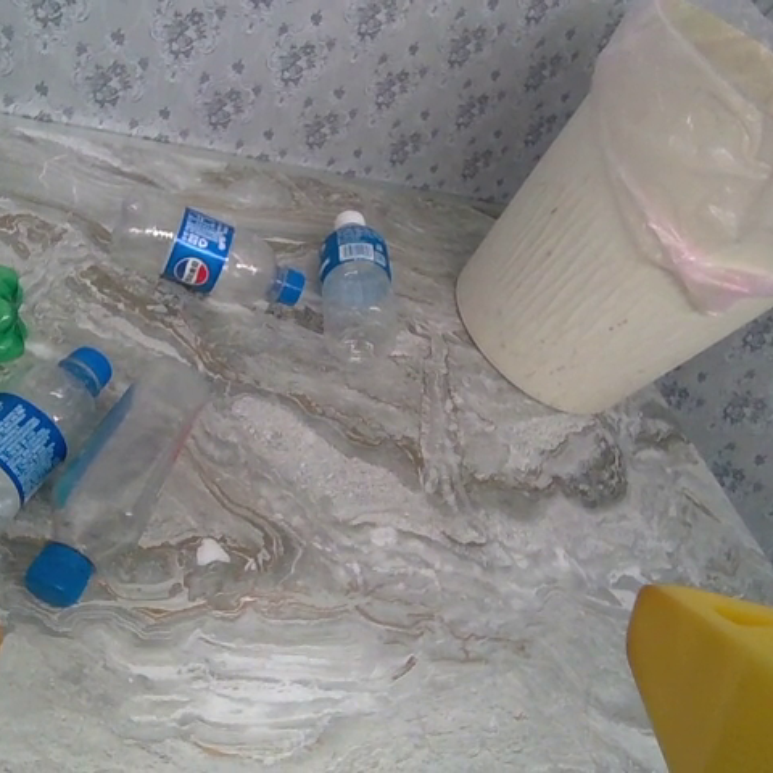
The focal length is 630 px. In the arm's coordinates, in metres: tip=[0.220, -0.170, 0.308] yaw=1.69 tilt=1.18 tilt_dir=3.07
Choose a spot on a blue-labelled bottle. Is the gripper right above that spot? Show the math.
Blue-labelled bottle: pixel (5, 443)
Spot straight below the gripper: below the picture
Error right in the picture ≈ -0.071 m
Error up in the picture ≈ 0.157 m
Picture right, in the arm's axes = (cos(yaw), sin(yaw)) = (cos(1.69), sin(1.69)) = (-0.119, 0.993)
Picture up, in the arm's axes = (-sin(yaw), cos(yaw)) = (-0.993, -0.119)
Move = error right × picture right + error up × picture up = -0.071 × (-0.119, 0.993) + 0.157 × (-0.993, -0.119) = (-0.147, -0.089) m
New position = tip + move = (0.220, -0.170) + (-0.147, -0.089) = (0.073, -0.259) m
Length of the move = √((-0.147)² + (-0.089)²) = 0.172 m
Lined up (within 0.02 m)? 0.172 ≥ 0.02, so no
